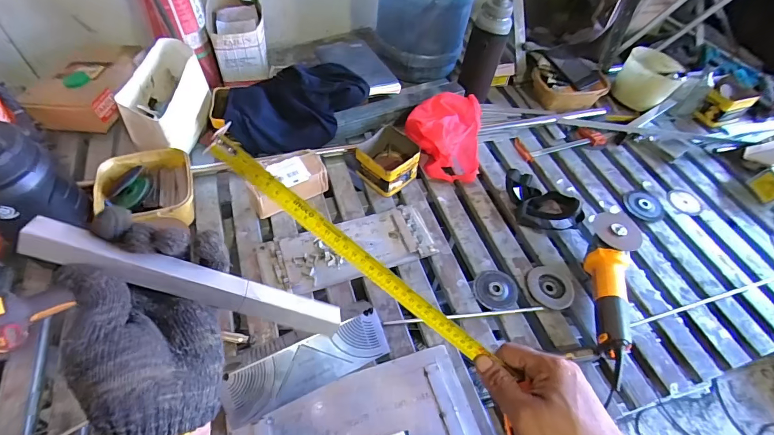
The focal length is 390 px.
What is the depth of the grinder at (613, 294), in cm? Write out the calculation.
Edge pixels: (619, 212), (605, 356)
Actual size ≈ 28.8 cm
Apparent size = √((619 - 605)² + (356 - 212)²) = 145 px
Depth = focal length × actual size / apparent size = 390 × 28.8 / 145 = 77.5 cm
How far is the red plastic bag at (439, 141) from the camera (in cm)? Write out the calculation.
Edge pixels: (443, 92), (443, 181)
Actual size ≈ 22.4 cm
Apparent size = 181 - 92 = 89 px
Depth = focal length × actual size / apparent size = 390 × 22.4 / 89 = 98.2 cm
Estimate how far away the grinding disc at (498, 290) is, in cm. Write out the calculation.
Edge pixels: (472, 290), (518, 290)
Actual size ≈ 9.4 cm
Apparent size = 518 - 472 = 46 px
Depth = focal length × actual size / apparent size = 390 × 9.4 / 46 = 79.7 cm
